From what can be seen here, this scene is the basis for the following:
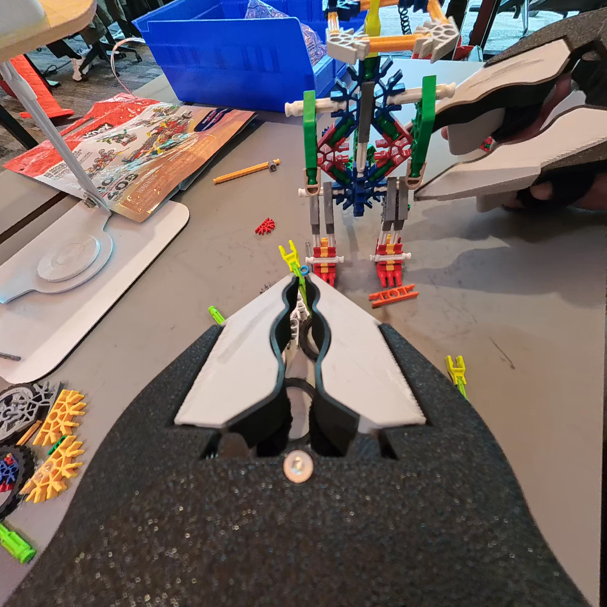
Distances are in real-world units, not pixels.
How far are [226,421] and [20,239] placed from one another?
423mm

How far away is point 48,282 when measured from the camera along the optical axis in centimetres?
25.5

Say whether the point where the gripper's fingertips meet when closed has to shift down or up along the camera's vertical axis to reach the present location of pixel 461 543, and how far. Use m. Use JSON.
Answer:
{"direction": "down", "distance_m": 0.055}

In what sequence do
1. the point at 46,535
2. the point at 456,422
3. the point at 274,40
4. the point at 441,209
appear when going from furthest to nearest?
the point at 274,40
the point at 441,209
the point at 46,535
the point at 456,422

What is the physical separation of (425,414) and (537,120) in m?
0.233

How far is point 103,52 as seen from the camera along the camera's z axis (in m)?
2.796

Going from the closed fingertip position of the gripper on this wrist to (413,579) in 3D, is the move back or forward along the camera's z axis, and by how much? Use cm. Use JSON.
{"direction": "back", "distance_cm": 11.3}

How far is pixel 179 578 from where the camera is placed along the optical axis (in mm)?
38

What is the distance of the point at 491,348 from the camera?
0.595ft

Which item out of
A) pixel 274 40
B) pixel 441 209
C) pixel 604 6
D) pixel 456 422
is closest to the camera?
pixel 456 422

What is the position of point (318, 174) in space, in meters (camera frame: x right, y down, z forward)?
(0.009, -0.079, 0.157)

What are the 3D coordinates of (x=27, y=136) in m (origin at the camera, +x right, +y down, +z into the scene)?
(-1.453, -0.878, 1.339)

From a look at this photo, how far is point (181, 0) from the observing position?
41.9 centimetres

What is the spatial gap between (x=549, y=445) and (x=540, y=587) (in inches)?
6.32

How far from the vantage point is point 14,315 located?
0.800ft

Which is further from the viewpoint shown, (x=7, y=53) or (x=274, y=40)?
(x=274, y=40)

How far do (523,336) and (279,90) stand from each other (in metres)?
0.422

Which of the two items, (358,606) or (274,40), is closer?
(358,606)

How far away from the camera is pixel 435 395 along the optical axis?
0.070 m

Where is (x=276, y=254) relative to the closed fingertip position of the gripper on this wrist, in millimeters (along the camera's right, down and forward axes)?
(-27, -33, 99)

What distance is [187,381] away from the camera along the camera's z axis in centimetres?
7.4

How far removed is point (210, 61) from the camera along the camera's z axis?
0.372 meters

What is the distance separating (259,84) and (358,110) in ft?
1.089

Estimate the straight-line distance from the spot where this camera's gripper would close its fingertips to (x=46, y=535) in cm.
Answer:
22.2

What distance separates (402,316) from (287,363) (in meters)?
0.098

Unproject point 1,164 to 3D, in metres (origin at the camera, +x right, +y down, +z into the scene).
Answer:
(-2.413, -1.109, 2.032)

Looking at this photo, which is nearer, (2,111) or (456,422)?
(456,422)
